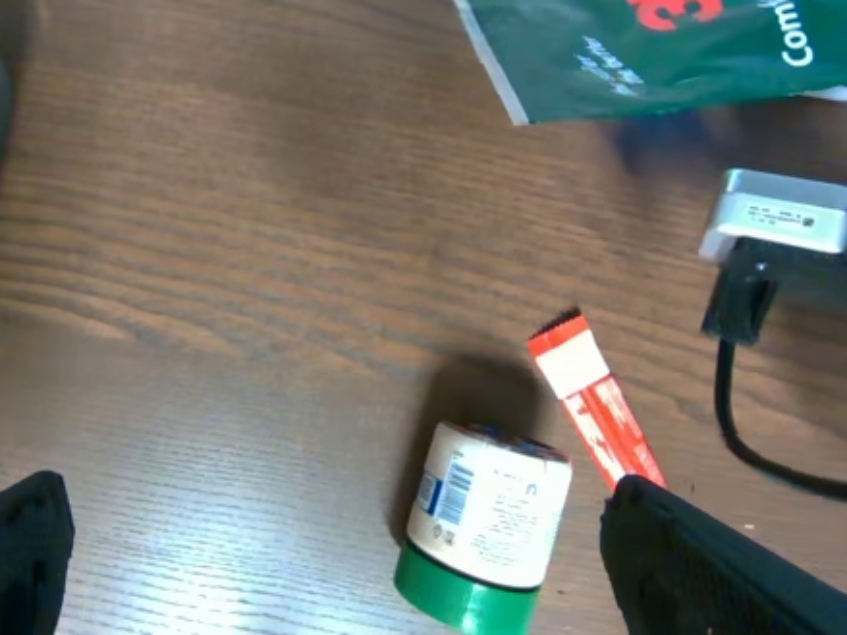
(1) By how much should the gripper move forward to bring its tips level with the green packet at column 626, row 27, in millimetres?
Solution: roughly 207mm
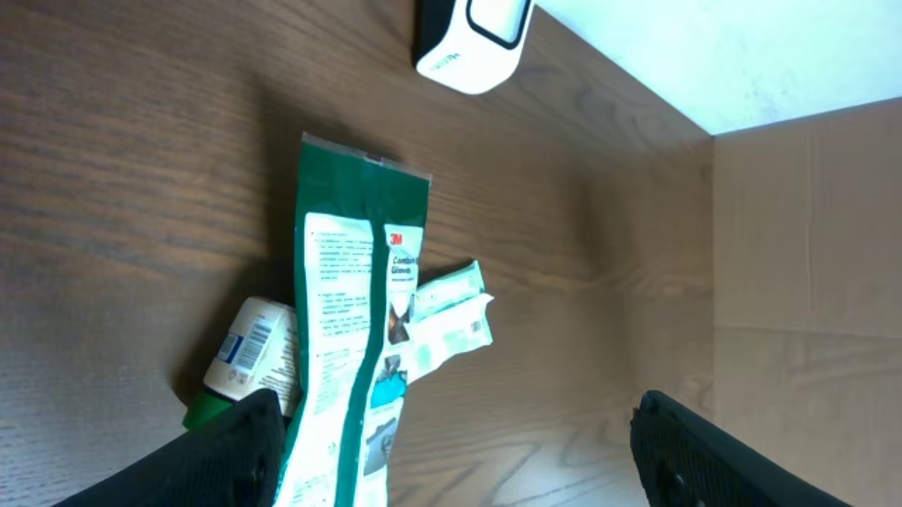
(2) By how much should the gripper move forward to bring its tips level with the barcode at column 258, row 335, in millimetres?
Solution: roughly 146mm
